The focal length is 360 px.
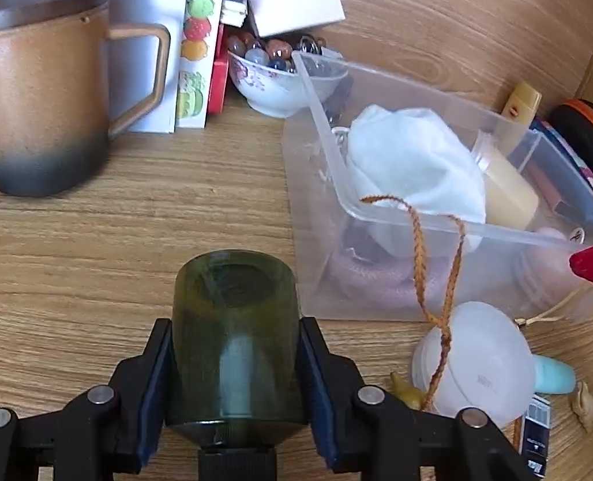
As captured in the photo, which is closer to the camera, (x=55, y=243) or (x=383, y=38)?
(x=55, y=243)

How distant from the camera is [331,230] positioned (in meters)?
0.13

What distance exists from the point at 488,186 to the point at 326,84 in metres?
0.13

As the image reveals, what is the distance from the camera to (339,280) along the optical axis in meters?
0.14

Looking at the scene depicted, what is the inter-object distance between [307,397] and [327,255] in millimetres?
58

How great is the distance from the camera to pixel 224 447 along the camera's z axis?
0.08 meters

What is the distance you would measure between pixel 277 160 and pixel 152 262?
4.89 inches

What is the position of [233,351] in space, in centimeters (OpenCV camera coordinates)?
(-1.5, 2.8, 8.6)

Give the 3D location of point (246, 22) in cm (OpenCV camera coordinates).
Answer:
(-3.4, -17.6, 24.5)

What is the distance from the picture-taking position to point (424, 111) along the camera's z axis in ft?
0.55

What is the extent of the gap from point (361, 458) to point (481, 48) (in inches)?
17.72

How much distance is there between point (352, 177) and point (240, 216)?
0.246ft

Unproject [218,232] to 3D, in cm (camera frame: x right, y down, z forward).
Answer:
(-4.2, -0.4, 18.8)

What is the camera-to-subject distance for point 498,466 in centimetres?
5.7

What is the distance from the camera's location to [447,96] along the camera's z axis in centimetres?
24.3

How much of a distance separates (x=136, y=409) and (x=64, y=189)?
0.505 feet

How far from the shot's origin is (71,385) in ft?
0.36

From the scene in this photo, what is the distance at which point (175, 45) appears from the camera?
19.3 cm

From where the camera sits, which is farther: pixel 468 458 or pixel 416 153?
pixel 416 153

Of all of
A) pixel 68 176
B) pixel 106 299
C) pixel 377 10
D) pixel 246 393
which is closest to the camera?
pixel 246 393

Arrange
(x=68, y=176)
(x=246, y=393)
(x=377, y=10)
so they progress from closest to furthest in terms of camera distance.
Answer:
(x=246, y=393) → (x=68, y=176) → (x=377, y=10)

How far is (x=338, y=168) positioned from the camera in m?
0.12

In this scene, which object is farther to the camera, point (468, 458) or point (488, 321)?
point (488, 321)
